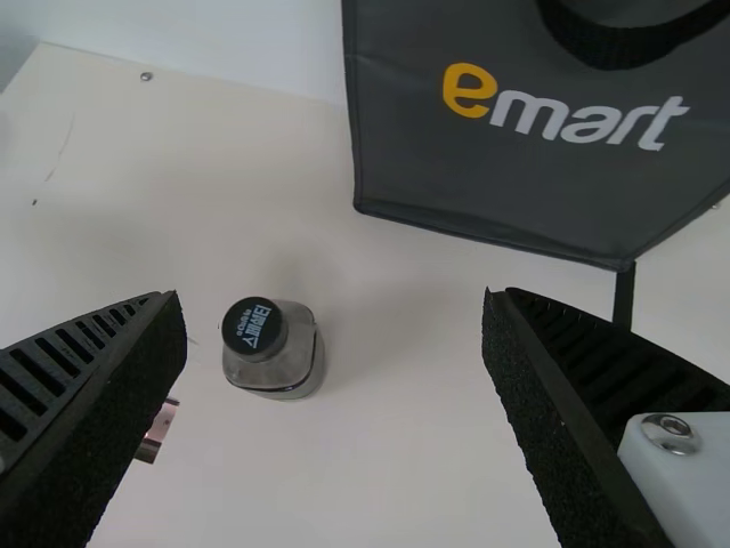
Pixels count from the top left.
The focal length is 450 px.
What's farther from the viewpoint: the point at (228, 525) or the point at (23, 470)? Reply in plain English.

Comparing the point at (228, 525) with the point at (23, 470), the object at greater depth is the point at (228, 525).

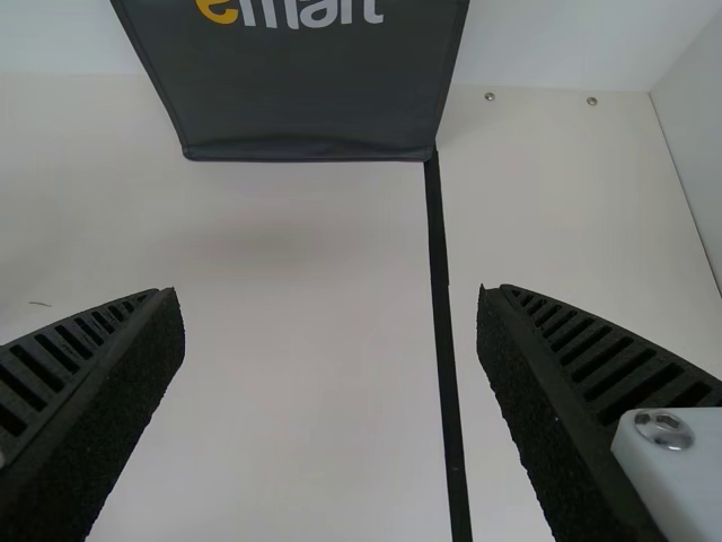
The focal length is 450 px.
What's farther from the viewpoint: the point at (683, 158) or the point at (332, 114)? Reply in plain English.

Comparing the point at (683, 158) with the point at (332, 114), the object at greater depth is the point at (683, 158).

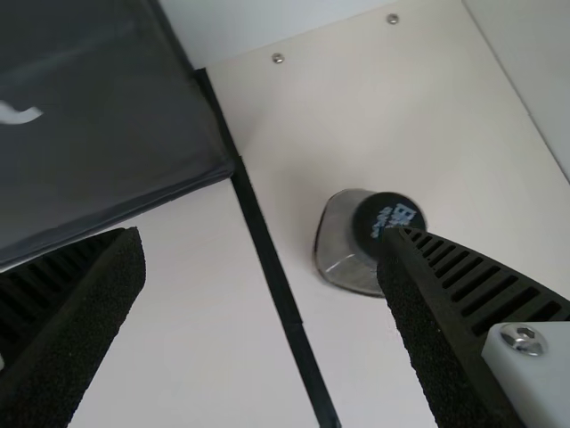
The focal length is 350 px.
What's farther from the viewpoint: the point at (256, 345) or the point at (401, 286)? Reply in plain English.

Comparing the point at (256, 345) with the point at (401, 286), the object at greater depth is the point at (256, 345).

